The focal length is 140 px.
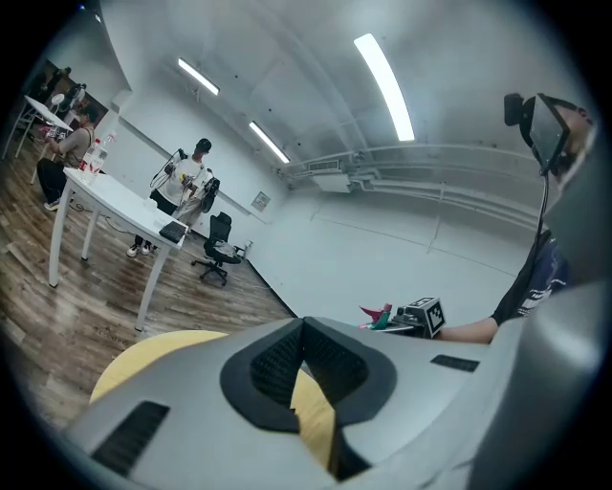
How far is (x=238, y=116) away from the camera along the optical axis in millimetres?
3139

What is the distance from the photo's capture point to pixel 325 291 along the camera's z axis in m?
2.80

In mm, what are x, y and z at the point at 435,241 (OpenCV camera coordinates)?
(2153, 9, 1939)

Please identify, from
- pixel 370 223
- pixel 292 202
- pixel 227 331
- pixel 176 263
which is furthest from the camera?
pixel 292 202

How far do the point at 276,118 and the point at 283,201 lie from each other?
2995 millimetres

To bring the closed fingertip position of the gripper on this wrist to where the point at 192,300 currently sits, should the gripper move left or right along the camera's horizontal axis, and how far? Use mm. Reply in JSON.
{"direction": "left", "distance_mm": 1422}

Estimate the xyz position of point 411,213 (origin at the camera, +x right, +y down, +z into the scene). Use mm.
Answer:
(2017, -522, 2392)

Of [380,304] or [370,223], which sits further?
[370,223]

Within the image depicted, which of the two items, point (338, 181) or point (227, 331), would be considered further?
point (338, 181)

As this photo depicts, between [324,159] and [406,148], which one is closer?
[406,148]

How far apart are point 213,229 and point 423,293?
3.76 meters

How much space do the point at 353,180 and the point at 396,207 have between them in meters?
1.07

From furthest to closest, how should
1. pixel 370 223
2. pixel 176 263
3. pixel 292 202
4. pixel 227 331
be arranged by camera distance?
pixel 292 202 > pixel 370 223 > pixel 176 263 > pixel 227 331

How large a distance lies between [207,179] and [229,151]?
1444mm

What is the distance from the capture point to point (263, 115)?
293.6 cm

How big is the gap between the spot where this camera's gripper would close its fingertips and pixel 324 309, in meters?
2.84

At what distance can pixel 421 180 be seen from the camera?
2350mm

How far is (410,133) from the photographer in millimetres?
1305

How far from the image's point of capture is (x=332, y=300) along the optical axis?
8.591 ft

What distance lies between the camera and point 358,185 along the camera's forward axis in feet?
10.74

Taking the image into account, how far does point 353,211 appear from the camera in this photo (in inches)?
129.26

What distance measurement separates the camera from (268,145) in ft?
12.96

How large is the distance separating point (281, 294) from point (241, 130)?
5.01 metres

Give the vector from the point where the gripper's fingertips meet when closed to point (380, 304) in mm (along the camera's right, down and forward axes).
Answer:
(1189, 983, 1979)

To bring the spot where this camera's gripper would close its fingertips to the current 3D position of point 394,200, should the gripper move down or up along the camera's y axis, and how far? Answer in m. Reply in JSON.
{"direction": "up", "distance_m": 0.919}

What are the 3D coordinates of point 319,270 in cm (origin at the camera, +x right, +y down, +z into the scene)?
(29.6, 64.0, 310.8)

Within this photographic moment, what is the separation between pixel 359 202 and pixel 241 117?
405.6 cm
